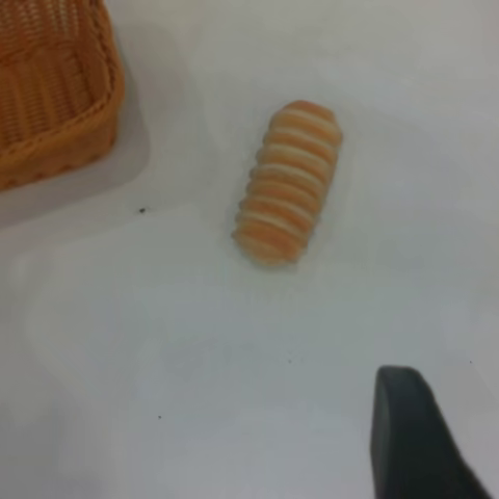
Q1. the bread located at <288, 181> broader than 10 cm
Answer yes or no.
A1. no

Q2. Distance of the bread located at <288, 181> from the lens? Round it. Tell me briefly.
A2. In camera coordinates, the bread located at <288, 181> has a depth of 0.50 m.

